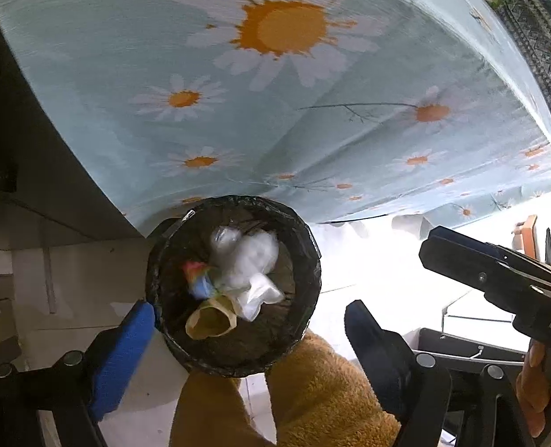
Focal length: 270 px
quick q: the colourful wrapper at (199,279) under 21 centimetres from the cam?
No.

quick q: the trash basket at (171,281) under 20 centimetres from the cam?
No.

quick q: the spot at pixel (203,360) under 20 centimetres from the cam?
No.

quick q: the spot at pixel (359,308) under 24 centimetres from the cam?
Yes.

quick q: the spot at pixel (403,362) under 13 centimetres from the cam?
Yes.

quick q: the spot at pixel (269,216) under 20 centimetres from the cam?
No.

